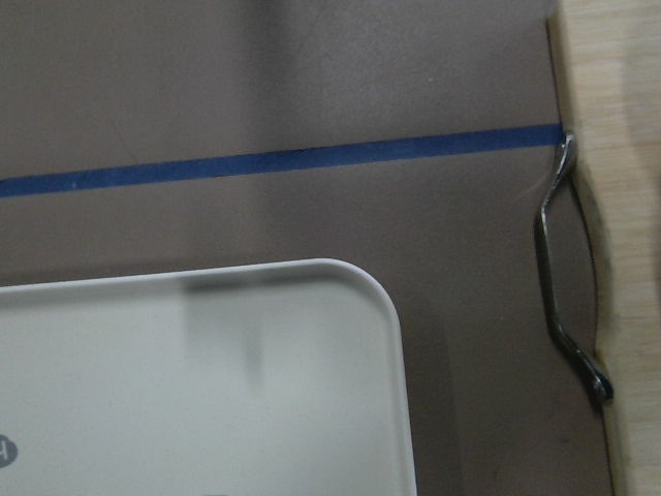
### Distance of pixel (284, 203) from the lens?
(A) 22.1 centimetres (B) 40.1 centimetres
(A) 22.1 centimetres

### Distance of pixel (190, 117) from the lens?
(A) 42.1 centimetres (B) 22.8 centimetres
(B) 22.8 centimetres

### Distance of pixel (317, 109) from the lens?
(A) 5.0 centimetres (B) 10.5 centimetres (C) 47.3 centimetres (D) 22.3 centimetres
(D) 22.3 centimetres

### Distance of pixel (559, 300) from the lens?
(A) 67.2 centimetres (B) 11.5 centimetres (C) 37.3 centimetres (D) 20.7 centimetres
(D) 20.7 centimetres

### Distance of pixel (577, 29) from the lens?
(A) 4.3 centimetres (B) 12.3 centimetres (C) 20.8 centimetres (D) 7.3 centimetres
(C) 20.8 centimetres

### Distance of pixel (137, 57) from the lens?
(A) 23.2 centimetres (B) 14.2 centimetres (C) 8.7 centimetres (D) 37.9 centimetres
(A) 23.2 centimetres

